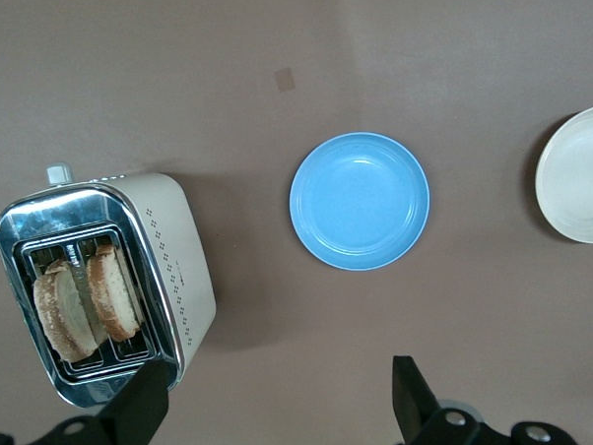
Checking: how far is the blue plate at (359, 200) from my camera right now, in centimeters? approx. 55.3 centimeters
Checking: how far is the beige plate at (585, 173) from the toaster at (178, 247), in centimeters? approx. 57.2 centimeters
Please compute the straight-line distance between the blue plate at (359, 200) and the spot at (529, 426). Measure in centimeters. approx. 46.4 centimeters
